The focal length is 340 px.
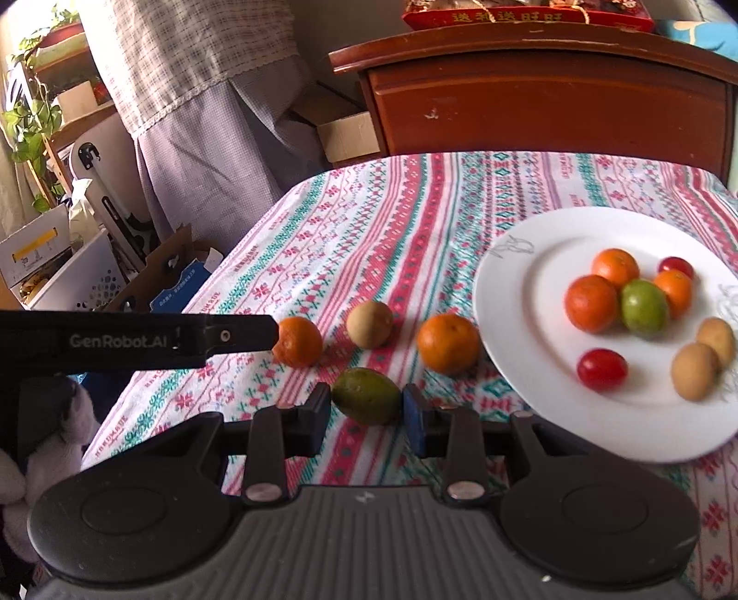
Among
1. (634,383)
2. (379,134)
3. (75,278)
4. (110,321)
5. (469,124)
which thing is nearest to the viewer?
(110,321)

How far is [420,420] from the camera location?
9.9cm

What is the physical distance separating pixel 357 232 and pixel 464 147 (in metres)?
0.164

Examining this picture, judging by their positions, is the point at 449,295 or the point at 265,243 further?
the point at 265,243

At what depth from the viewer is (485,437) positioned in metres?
0.086

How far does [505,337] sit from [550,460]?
0.113 meters

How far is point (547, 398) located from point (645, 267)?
13.9 centimetres

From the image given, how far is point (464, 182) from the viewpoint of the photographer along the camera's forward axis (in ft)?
1.073

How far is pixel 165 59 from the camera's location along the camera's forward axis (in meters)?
0.364

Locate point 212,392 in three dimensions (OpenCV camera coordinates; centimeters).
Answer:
(-10.2, 5.5, 21.1)

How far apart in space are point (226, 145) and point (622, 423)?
590mm

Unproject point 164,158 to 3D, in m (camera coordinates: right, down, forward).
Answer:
(-0.353, -0.269, 0.490)

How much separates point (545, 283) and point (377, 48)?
28.6cm

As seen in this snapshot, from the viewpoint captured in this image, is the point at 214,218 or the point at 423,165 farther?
the point at 214,218

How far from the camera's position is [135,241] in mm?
654

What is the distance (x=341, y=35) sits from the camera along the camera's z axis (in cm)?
60.3

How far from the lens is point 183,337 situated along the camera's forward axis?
11.5cm

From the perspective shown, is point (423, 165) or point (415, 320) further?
point (423, 165)

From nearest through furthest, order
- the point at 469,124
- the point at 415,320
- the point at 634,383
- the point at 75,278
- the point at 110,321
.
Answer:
the point at 110,321 < the point at 634,383 < the point at 415,320 < the point at 469,124 < the point at 75,278

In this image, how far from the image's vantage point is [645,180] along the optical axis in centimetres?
24.6

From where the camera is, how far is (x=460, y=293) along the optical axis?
217mm

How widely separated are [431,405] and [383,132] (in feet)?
1.193

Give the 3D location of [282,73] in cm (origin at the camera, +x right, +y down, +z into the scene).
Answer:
(-14.2, -40.9, 47.9)
